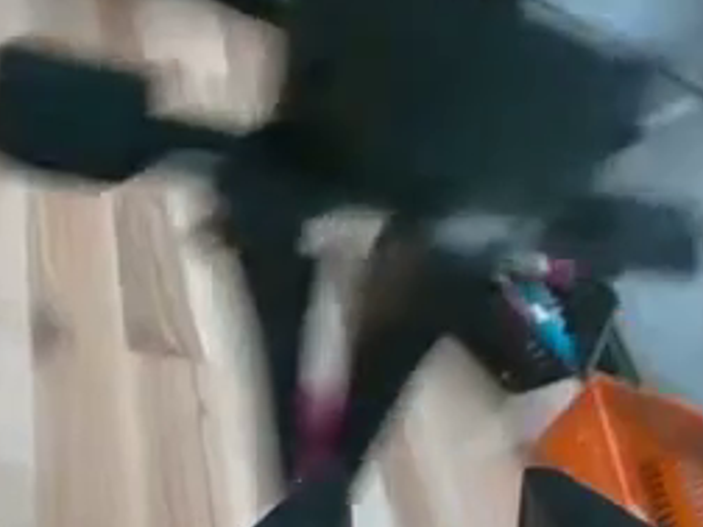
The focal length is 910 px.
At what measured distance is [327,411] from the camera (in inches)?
9.41

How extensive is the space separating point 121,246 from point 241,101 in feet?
0.54

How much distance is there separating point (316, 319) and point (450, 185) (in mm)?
62

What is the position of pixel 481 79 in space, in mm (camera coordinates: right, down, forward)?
(24, -33, 170)

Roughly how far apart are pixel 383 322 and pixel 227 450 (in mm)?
198

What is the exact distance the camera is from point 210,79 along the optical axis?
0.56 m

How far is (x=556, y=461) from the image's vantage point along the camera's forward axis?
527 millimetres

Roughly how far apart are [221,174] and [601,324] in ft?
1.34

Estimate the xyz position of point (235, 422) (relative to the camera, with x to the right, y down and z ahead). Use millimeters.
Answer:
(-54, 74, 415)

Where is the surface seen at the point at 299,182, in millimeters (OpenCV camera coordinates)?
(-12, -18, 213)

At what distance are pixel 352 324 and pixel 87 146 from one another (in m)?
0.08

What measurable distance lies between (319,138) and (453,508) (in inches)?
12.22

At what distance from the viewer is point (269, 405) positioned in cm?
23.0

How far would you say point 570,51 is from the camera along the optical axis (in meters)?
0.17

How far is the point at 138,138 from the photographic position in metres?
0.21

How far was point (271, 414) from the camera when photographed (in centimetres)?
23.1

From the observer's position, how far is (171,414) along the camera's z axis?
39.5 centimetres

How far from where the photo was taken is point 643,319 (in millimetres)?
2648
